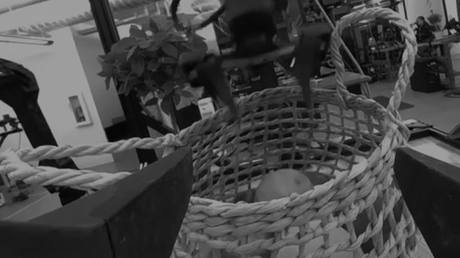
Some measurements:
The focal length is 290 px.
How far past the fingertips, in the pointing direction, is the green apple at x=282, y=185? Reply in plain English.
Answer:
0.227 m.
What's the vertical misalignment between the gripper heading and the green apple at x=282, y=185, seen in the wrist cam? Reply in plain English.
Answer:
0.173 m down relative to the gripper axis.
